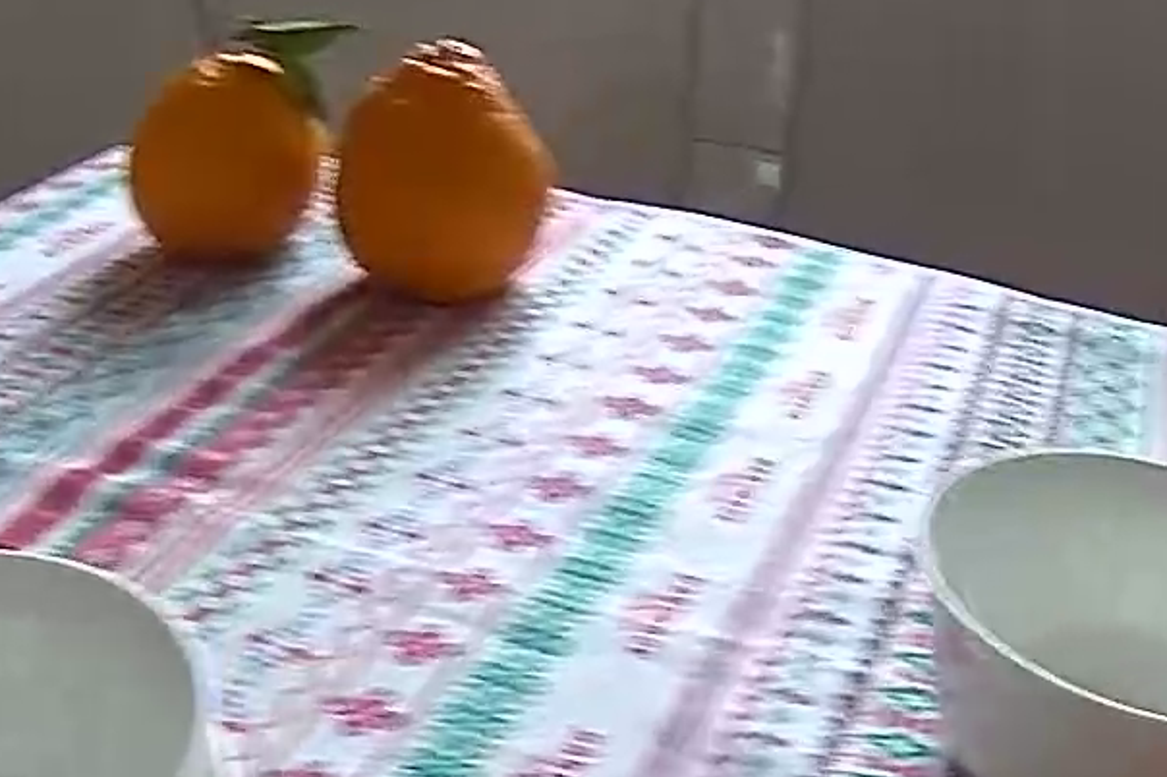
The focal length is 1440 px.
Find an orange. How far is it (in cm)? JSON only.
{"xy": [441, 161], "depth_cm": 47.8}
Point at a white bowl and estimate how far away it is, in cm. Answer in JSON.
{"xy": [1160, 640], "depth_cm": 34.6}
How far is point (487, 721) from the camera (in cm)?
32.8
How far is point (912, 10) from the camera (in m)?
1.040
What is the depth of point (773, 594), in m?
0.384
